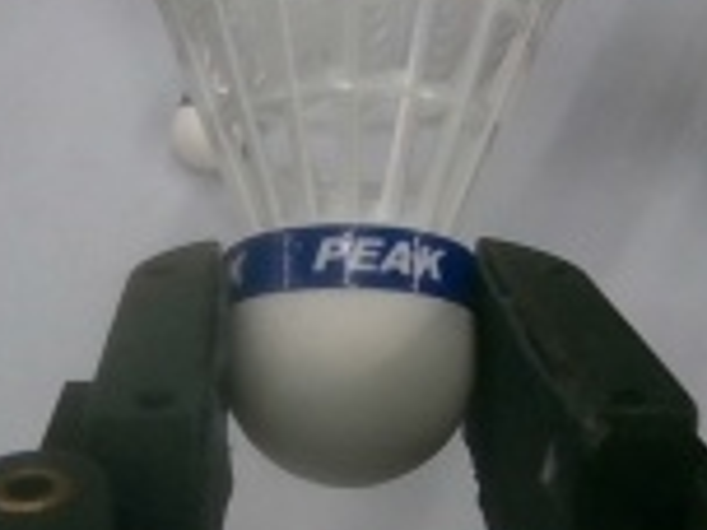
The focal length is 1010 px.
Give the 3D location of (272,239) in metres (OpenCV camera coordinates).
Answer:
(-0.008, -0.002, 0.095)

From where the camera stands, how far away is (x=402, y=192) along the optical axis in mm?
95

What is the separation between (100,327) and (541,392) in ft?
0.839

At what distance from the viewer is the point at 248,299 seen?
0.095 m

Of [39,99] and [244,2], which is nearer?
[244,2]

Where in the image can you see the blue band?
[351, 262]

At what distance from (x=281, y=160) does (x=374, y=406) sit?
0.025 m

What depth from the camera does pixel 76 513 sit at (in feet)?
0.217

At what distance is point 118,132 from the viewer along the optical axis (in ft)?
1.162

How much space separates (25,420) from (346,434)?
0.767 ft

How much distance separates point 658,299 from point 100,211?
0.208 m

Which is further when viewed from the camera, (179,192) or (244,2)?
(179,192)

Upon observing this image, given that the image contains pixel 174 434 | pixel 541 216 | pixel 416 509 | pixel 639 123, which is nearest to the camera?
pixel 174 434

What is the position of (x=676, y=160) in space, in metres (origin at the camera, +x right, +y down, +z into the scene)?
(0.129, -0.042, 0.423)

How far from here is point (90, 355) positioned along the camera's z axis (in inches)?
12.43

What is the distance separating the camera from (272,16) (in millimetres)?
95

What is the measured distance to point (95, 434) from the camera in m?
0.074

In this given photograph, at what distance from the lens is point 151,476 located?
2.91 inches
